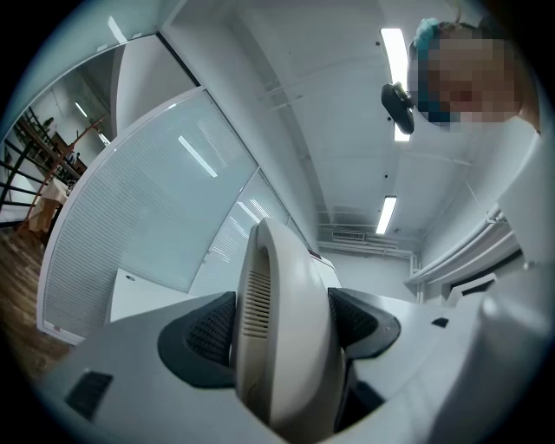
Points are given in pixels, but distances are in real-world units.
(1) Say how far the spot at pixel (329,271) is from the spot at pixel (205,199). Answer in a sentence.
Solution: Measured point to point, the spot at pixel (329,271) and the spot at pixel (205,199) are 3.8ft apart.
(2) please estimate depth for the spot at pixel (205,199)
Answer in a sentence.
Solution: The spot at pixel (205,199) lies at roughly 3.4ft from the camera.
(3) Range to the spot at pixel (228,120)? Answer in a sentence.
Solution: Along the camera's viewing axis, the spot at pixel (228,120) is 3.6ft out.
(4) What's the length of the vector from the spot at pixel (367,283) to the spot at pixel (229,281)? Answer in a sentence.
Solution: The spot at pixel (229,281) lies at a distance from the spot at pixel (367,283) of about 11.4ft.
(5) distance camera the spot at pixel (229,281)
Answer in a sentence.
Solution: The camera depth at the spot at pixel (229,281) is 4.2ft.
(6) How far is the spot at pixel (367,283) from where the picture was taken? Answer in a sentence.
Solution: Seen from the camera, the spot at pixel (367,283) lies at a depth of 9.7ft.
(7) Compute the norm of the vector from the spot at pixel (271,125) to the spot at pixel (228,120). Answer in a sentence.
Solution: The distance from the spot at pixel (271,125) to the spot at pixel (228,120) is 2.7ft.
